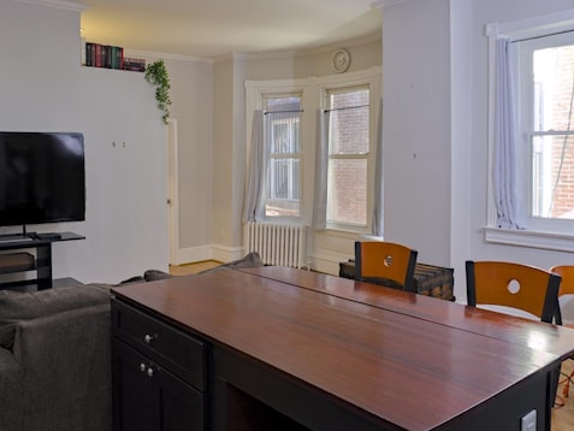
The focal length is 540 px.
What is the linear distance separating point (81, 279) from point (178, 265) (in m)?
2.21

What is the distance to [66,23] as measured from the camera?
474cm

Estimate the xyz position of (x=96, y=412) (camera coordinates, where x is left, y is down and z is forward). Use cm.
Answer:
(80, 82, 221)

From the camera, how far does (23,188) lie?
4.30 m

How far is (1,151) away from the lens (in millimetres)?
4170

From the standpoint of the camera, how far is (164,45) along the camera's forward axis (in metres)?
6.49

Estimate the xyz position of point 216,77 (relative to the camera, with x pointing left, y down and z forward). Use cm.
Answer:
(97, -188, 738)

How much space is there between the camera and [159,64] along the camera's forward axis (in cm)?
545

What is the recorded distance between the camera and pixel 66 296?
85.6 inches

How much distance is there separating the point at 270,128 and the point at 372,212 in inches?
75.4

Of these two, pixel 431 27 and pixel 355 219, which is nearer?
pixel 431 27

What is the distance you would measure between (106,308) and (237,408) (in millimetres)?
874

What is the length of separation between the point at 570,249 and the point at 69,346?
3518mm

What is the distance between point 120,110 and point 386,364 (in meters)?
4.54

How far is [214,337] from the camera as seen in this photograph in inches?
62.4

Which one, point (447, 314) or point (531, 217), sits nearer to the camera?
point (447, 314)

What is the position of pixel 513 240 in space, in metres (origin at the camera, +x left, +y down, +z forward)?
(-1.76, 0.19, 4.36)

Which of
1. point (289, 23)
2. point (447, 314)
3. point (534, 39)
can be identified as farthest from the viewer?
point (289, 23)

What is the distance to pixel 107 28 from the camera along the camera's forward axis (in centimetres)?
567

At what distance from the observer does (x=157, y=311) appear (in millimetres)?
1861

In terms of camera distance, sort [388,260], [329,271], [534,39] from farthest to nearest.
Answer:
[329,271] → [534,39] → [388,260]

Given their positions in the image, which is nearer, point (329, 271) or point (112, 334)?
point (112, 334)

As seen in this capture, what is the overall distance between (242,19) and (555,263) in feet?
11.8
